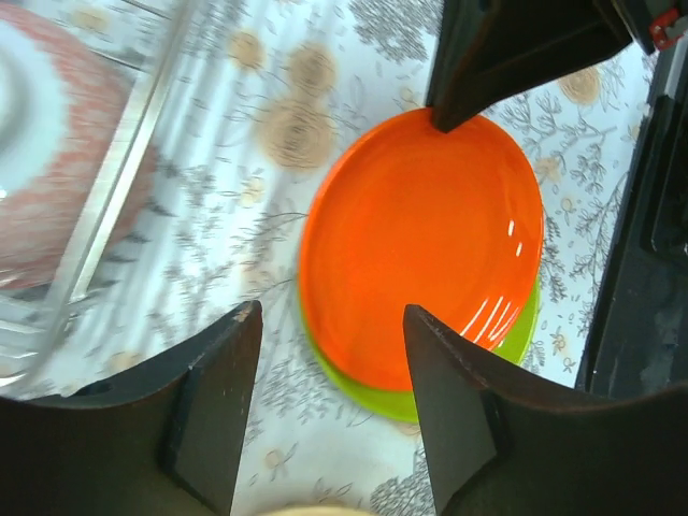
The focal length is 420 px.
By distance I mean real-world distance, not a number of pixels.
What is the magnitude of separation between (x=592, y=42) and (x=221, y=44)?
0.184 meters

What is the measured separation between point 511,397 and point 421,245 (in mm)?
168

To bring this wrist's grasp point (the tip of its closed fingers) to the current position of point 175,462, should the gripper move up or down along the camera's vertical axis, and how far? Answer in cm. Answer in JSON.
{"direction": "down", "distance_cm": 1.7}

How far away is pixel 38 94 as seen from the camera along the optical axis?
5.49 inches

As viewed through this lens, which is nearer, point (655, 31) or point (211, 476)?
point (211, 476)

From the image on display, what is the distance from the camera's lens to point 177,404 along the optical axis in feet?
0.239

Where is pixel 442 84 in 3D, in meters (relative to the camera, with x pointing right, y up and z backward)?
(0.045, 0.075, -0.178)

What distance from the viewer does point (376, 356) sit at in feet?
0.732

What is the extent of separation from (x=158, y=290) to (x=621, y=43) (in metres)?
0.226

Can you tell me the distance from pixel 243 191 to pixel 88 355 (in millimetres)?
113

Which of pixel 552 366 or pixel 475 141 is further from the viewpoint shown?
pixel 552 366

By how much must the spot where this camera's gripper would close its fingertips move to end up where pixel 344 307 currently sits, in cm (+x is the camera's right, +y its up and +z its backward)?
(0.6, -0.6, -6.9)

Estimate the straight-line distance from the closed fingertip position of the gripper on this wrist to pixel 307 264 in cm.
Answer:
5.5

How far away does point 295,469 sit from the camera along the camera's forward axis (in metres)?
0.227

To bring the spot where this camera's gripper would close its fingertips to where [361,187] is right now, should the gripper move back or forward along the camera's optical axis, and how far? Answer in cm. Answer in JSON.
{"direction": "forward", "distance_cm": 6.3}

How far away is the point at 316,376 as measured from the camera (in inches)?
9.24

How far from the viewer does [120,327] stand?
210 mm

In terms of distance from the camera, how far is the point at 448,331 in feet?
0.374

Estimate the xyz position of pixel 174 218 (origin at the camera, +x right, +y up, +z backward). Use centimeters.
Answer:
(-8.5, 2.3, -22.1)

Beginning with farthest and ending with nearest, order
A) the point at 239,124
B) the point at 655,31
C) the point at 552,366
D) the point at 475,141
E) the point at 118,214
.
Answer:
the point at 552,366, the point at 239,124, the point at 475,141, the point at 118,214, the point at 655,31

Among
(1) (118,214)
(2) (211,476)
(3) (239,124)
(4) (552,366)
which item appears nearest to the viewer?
(2) (211,476)

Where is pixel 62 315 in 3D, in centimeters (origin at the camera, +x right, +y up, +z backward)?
(-13.2, -2.6, -20.2)

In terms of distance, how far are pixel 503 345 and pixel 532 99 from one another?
0.570 feet

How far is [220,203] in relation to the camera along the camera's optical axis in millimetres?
228

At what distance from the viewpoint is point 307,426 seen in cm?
23.1

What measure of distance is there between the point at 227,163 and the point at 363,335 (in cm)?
11.9

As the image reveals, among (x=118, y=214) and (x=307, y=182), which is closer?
(x=118, y=214)
